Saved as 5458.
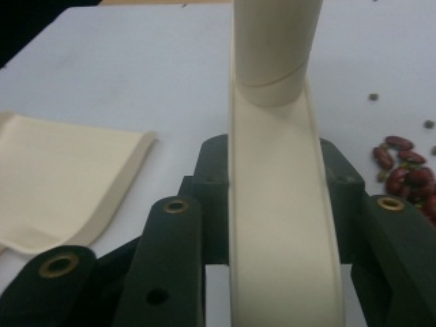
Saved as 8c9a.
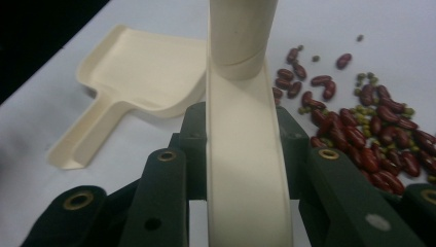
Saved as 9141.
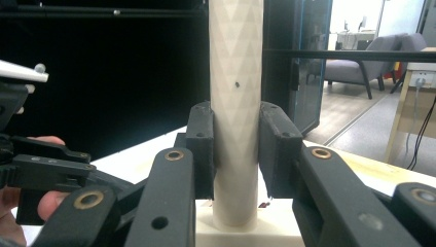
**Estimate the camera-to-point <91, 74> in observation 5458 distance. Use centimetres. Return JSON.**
{"estimate_cm": 31.1}

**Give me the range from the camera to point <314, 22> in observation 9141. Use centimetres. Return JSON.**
{"estimate_cm": 162.3}

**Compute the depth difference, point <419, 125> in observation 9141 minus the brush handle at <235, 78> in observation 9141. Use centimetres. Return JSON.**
{"estimate_cm": 111.3}

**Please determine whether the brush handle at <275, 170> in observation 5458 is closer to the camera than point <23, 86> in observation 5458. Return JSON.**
{"estimate": true}

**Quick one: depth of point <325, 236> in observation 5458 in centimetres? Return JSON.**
{"estimate_cm": 7.0}

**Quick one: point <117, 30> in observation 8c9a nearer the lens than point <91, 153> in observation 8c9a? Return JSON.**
{"estimate": false}

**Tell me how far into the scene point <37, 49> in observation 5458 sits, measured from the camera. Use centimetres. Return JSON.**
{"estimate_cm": 38.3}

